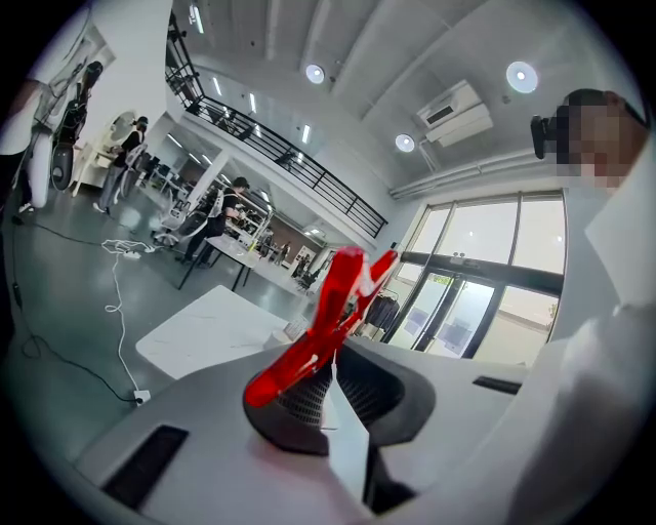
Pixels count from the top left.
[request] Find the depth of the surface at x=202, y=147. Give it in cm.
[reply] The camera is 386.0 centimetres from the surface at x=202, y=147.
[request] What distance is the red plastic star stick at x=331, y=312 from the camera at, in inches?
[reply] Roughly 2.9 inches from the viewpoint.
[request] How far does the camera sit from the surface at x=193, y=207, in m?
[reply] About 3.228 metres from the camera.
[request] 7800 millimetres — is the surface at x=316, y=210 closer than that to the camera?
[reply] Yes
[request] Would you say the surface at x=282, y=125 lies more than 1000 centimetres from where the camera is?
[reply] No
